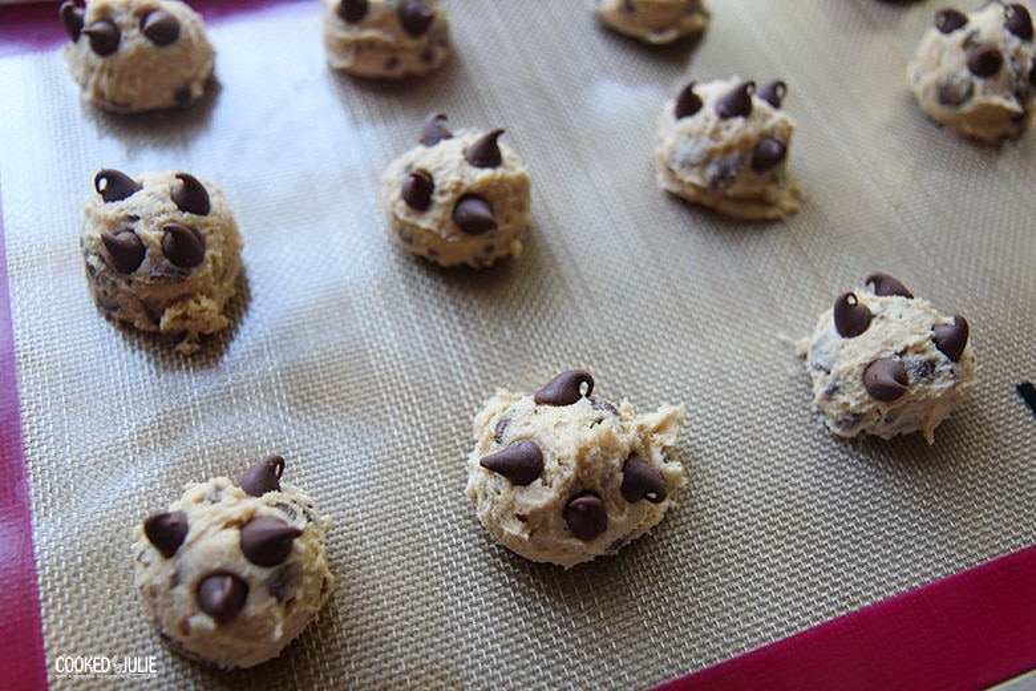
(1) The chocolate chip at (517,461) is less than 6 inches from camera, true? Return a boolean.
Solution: false
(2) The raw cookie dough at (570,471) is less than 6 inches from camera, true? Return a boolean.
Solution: false
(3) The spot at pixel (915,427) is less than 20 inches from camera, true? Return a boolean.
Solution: true
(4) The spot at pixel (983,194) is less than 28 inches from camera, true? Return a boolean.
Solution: true
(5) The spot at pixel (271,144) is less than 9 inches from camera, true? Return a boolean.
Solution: false
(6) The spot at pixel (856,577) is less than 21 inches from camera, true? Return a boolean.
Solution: true
